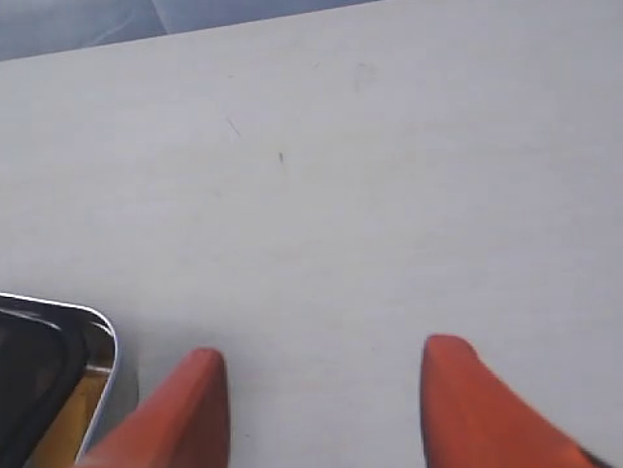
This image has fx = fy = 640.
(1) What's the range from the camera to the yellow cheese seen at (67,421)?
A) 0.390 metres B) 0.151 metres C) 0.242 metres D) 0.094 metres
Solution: A) 0.390 metres
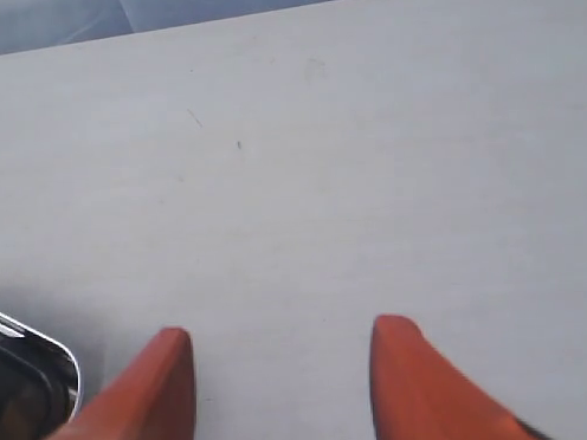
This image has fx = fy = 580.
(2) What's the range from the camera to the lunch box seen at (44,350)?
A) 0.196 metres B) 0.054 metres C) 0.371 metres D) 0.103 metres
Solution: C) 0.371 metres
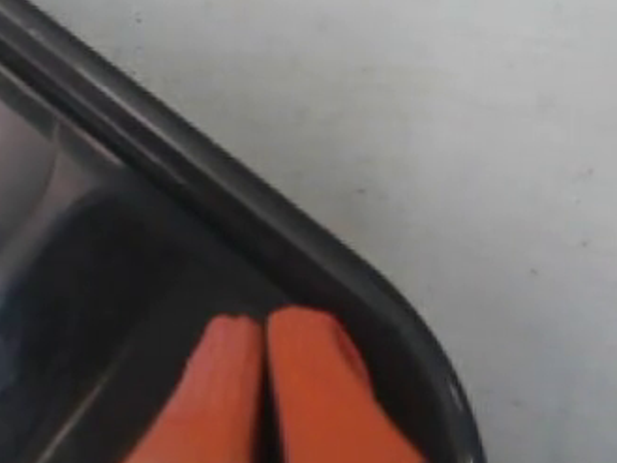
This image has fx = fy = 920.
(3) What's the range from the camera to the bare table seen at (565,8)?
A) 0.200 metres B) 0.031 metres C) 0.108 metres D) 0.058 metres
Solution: A) 0.200 metres
